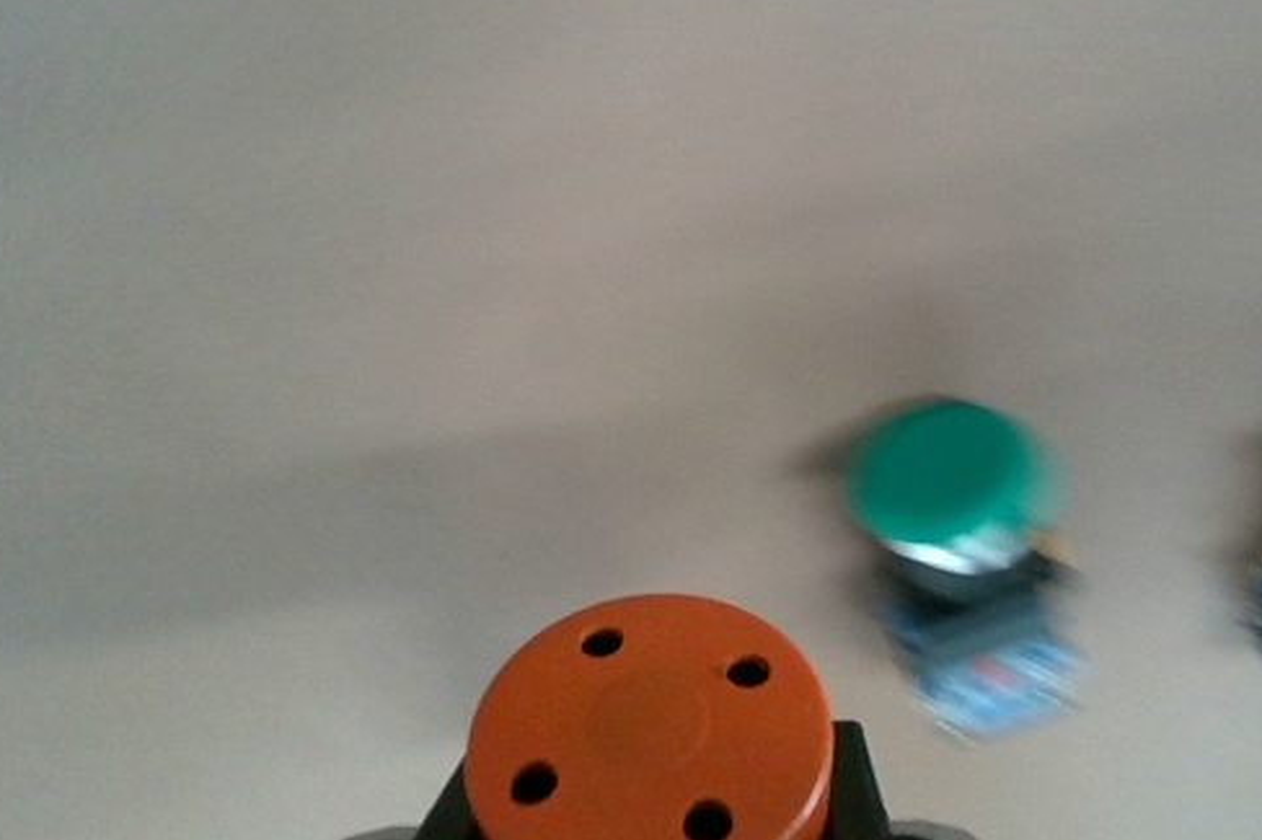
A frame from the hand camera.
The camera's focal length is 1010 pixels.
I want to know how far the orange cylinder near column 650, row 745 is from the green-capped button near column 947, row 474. 10 cm.
